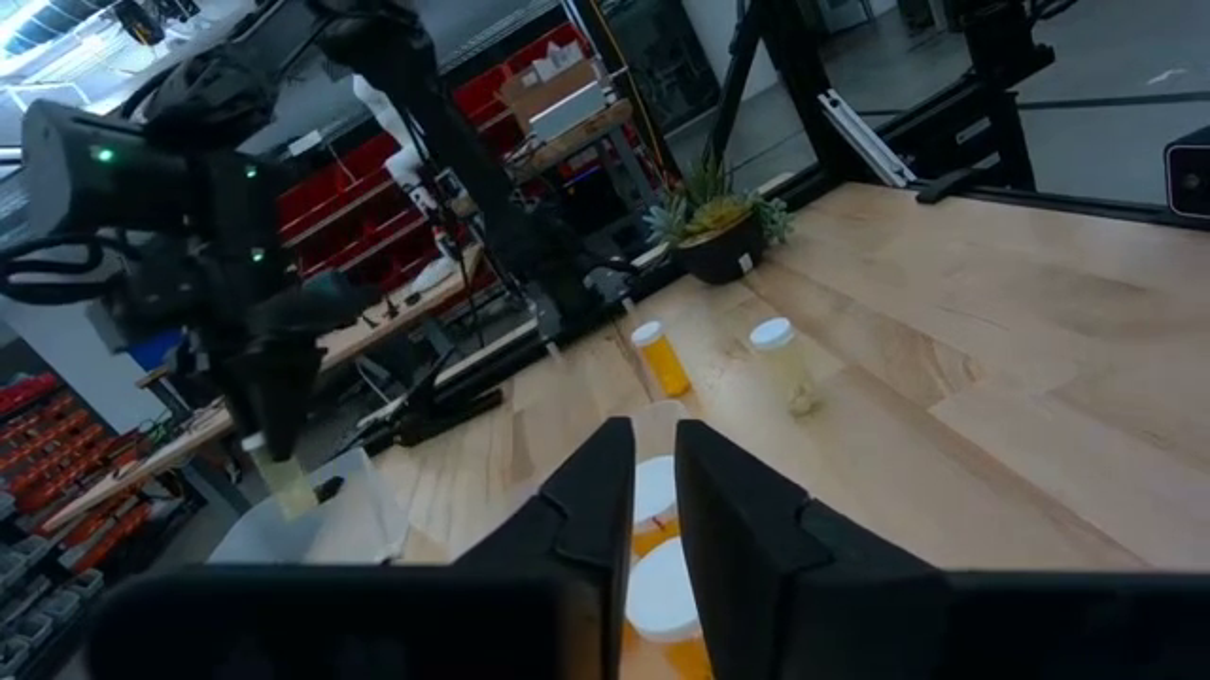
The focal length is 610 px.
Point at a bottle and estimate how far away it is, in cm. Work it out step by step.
Pixel: (776, 339)
Opposite edges: (766, 321), (810, 409)
Size in pixels = √((810 - 766)² + (409 - 321)²) = 98 px
Real size ≈ 6.5 cm
Distance from the camera = focal length × real size / size in pixels = 610 × 6.5 / 98 = 40.5 cm
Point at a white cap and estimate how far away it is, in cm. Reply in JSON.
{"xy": [662, 607], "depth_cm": 22.4}
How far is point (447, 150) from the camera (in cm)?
65.5
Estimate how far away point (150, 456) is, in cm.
271.0
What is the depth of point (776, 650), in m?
0.062
